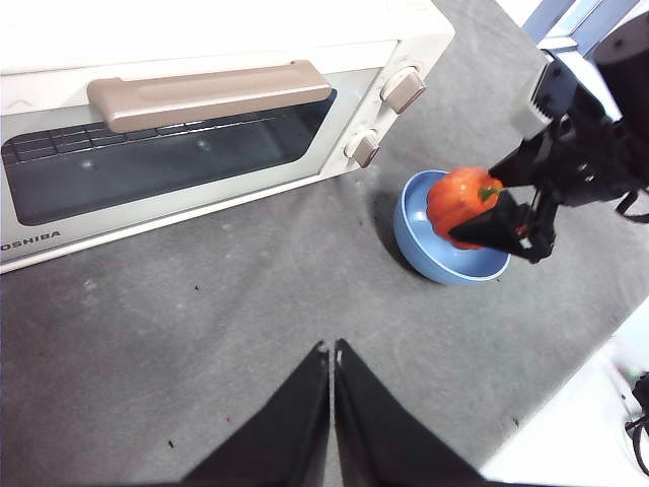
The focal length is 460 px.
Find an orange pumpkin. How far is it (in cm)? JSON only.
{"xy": [467, 192], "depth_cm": 41.3}
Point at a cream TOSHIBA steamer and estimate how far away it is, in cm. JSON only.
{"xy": [152, 116], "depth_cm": 22.8}
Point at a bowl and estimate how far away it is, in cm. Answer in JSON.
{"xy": [488, 268], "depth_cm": 48.0}
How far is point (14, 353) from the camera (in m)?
0.316
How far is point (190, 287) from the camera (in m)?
0.389
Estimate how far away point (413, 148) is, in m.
0.606
